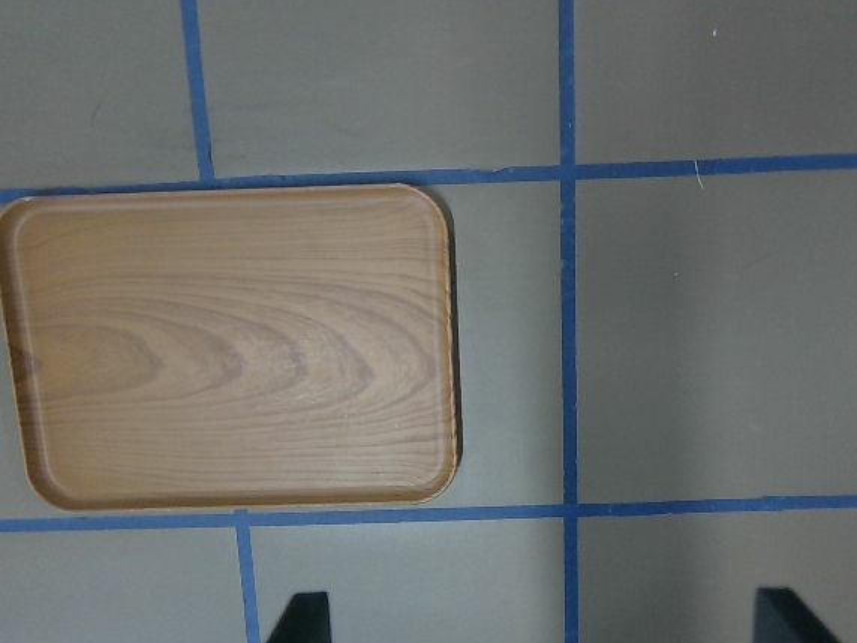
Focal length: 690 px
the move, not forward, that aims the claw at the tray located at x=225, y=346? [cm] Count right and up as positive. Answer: [-19.4, 3.0]
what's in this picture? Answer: an empty wood-grain tray sits on a grey surface marked off with blue lines, with two dark gripper tips at the bottom edge.
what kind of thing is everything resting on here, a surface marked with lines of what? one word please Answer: tape
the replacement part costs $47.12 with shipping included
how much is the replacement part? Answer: it's $47.12
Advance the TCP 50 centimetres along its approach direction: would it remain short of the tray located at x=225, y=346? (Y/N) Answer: N
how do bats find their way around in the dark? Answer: most bats make high-pitched sounds and listen for the echoes.
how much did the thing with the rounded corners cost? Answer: i can't tell what it cost from a photo.
